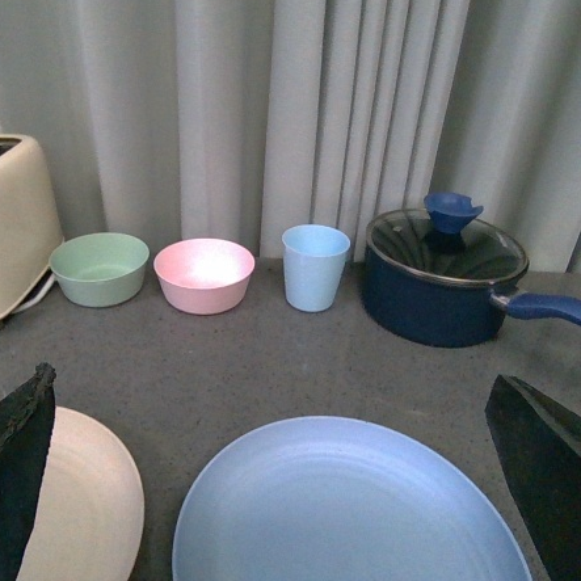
- fingertips to the cream plate at (88, 521), forward component along the tool axis only?
- roughly 5.9 inches
- Please say distance from gripper finger tip until the light blue plate at (316, 499).
- roughly 12.8 inches
- Exercise: find the lateral displacement from the fingertips to the cream plate at (88, 521).
- 4.1 inches to the left
- vertical distance from gripper axis to the cream plate at (88, 521) (end-effector frame)?
- 10.3 inches down
